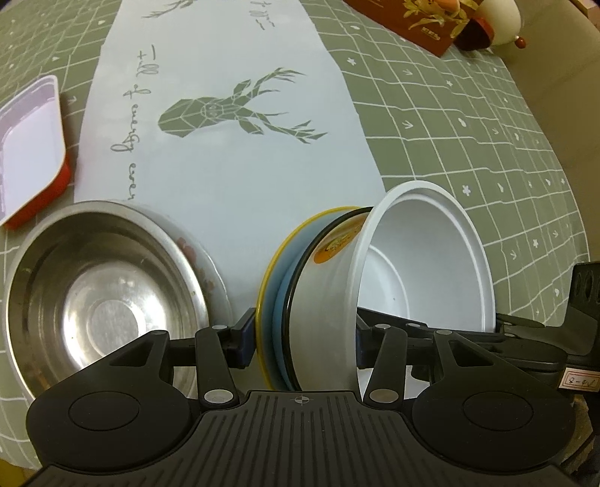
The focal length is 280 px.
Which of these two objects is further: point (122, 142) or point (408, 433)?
point (122, 142)

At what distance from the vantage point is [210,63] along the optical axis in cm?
25.3

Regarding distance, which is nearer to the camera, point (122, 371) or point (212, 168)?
point (122, 371)

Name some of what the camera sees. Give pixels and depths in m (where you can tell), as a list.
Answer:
- white bowl (419, 270): 0.196 m
- white deer-print runner (224, 112): 0.241 m
- flowered plate (204, 262): 0.185 m
- black-rimmed bowl (330, 239)
- yellow-rimmed blue plate (271, 292)
- brown box (416, 22): 0.328 m

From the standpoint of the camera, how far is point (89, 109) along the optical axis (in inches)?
8.18

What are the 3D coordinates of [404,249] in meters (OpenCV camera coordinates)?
(0.075, 0.002, 0.195)

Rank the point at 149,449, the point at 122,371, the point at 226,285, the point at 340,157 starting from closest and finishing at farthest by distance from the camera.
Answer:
the point at 149,449 < the point at 122,371 < the point at 226,285 < the point at 340,157

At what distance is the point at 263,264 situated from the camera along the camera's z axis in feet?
0.712

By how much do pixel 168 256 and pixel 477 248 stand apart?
0.208m

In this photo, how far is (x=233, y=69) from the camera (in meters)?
0.256

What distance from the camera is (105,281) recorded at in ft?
0.591

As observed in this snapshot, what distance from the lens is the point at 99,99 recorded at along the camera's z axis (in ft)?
0.698

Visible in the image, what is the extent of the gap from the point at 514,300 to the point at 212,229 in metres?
0.348

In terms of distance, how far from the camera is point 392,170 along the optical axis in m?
0.267

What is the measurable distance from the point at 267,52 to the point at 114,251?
27.3 centimetres

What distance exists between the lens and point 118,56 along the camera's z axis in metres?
0.229

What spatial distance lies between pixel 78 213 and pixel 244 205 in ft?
0.433

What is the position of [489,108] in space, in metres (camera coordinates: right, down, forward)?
(0.328, -0.241, 0.361)
